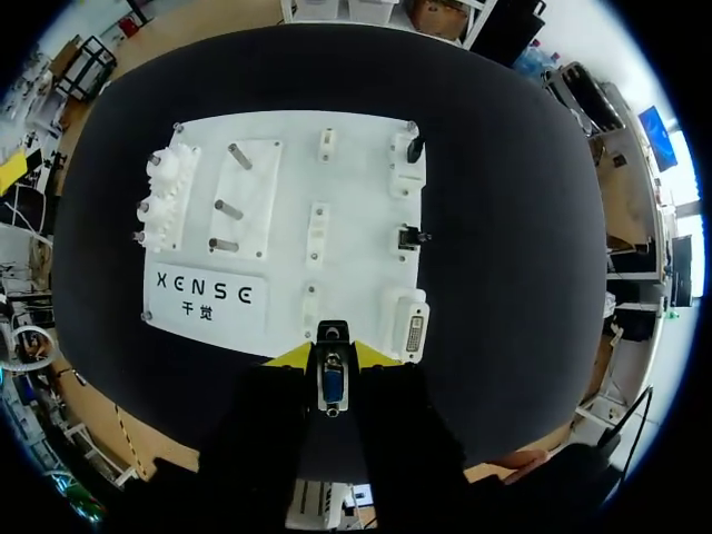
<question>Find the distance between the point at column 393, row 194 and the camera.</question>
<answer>It's about 21.2 cm away.</answer>
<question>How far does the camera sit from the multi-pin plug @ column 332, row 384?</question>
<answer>Looks like 8.9 cm.</answer>
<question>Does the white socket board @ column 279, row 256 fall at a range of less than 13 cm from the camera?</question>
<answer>no</answer>
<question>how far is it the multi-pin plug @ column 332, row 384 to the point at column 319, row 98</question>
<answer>Looks like 27.5 cm.</answer>
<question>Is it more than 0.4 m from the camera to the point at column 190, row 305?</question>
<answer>no</answer>
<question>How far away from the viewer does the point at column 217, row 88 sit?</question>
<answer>It's roughly 22.1 cm from the lens.</answer>
